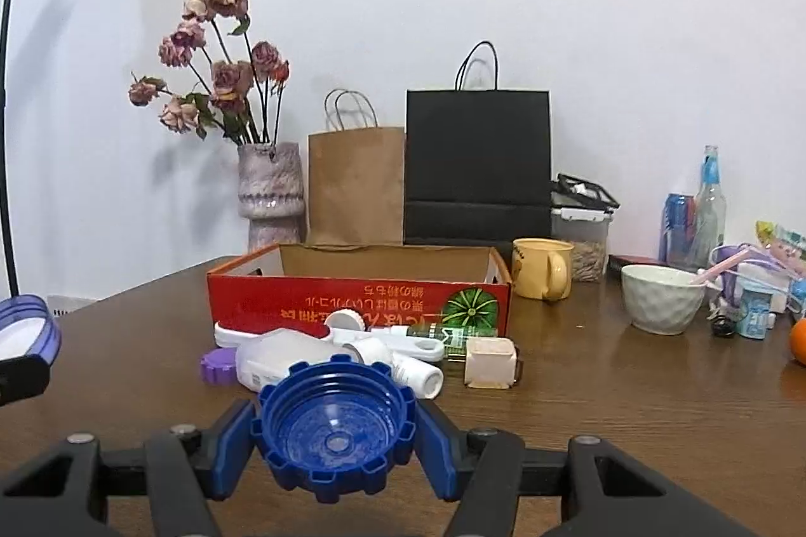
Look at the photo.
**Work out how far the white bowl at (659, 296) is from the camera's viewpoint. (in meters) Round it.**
0.46 m.

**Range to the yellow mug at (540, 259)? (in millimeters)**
Roughly 632 mm from the viewpoint.

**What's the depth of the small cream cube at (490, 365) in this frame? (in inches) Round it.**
That's 15 in.

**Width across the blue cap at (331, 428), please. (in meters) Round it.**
Approximately 0.05 m.

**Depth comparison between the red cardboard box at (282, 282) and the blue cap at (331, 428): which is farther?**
Looks like the red cardboard box.

